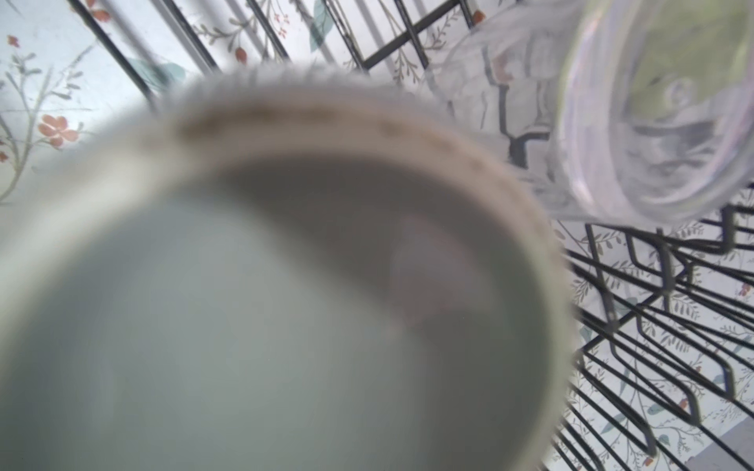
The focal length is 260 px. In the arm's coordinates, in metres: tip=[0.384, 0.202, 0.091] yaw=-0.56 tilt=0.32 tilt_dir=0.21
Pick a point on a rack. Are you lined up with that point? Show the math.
Rack: at (642, 331)
Going straight down, the gripper lands at: (348, 286)
Gap right in the picture ≈ 0.263 m
Gap up in the picture ≈ -0.063 m
Picture right, in the arm's axes = (cos(yaw), sin(yaw)) = (cos(-0.56), sin(-0.56)) = (0.847, -0.531)
Picture up, in the arm's axes = (-sin(yaw), cos(yaw)) = (0.531, 0.847)
Move = gap right × picture right + gap up × picture up = 0.263 × (0.847, -0.531) + (-0.063) × (0.531, 0.847) = (0.189, -0.193) m
New position = tip + move = (0.384, 0.202) + (0.189, -0.193) = (0.573, 0.009) m
Distance to move = √(0.189² + (-0.193)²) = 0.270 m
Lined up (within 0.02 m)? 0.270 ≥ 0.02, so no
